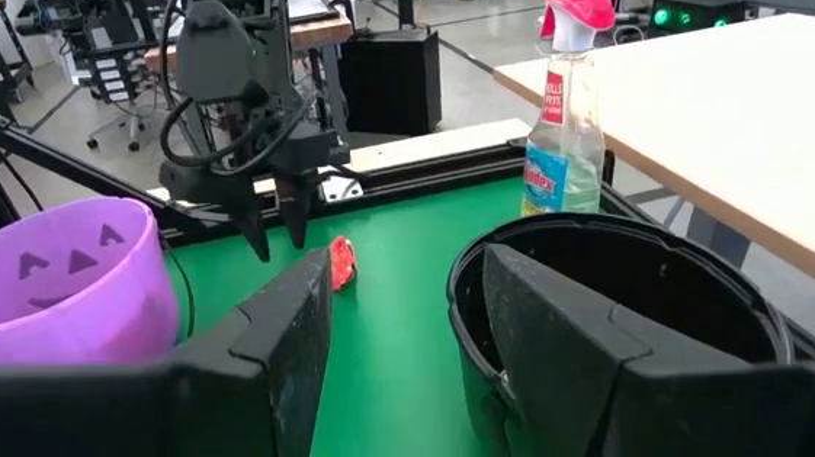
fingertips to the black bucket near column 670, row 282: 11.7 inches
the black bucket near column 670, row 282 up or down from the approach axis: down
